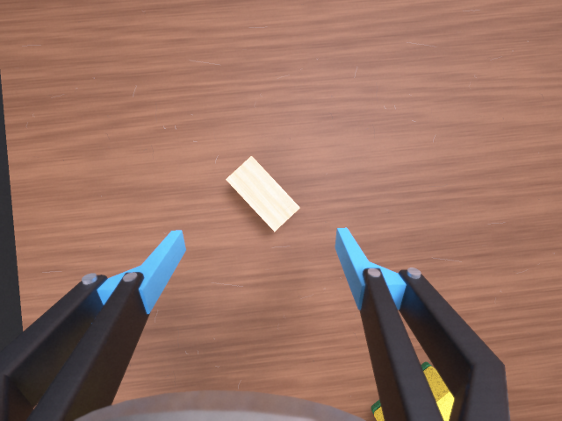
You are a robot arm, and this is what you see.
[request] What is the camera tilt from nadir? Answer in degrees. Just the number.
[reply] 2
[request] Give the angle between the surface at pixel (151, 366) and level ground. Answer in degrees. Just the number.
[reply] 0
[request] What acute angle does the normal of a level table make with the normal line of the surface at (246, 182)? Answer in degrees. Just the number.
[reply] 0
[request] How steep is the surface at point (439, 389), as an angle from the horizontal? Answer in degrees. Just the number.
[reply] 90
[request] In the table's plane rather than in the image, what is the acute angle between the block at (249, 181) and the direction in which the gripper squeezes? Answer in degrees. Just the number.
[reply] 48
